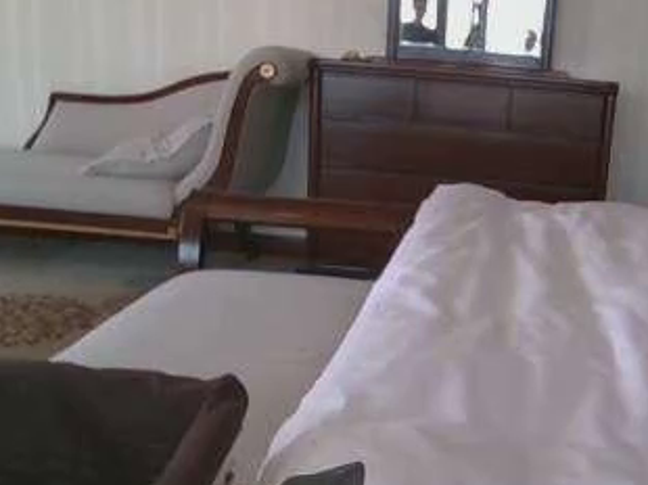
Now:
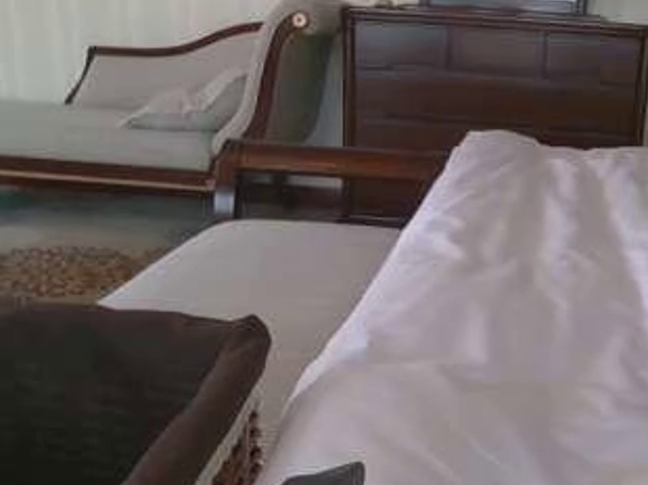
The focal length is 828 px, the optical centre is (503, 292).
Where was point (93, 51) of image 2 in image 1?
[55, 97]
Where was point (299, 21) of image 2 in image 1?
[267, 72]
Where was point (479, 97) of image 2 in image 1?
[445, 149]
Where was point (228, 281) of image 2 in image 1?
[194, 333]
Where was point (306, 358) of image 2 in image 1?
[280, 417]
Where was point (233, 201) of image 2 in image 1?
[198, 251]
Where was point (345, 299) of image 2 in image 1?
[313, 353]
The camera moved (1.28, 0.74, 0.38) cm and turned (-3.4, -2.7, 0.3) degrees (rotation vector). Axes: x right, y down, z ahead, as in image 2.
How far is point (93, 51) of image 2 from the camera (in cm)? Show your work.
Same point in image 1: (55, 97)
Lens distortion: small
Corrected for the turn = (55, 97) rotated by (3.4, 2.7, -0.3) degrees = (97, 52)
Disparity in x = 97 - 93 = 4 px, too small to triangulate
Depth: about 333.3 cm
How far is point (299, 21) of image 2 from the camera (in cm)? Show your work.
Same point in image 1: (267, 72)
Lens distortion: small
Corrected for the turn = (267, 72) rotated by (3.4, 2.7, -0.3) degrees = (304, 23)
Disparity in x = 304 - 299 = 5 px, too small to triangulate
Depth: about 268.7 cm
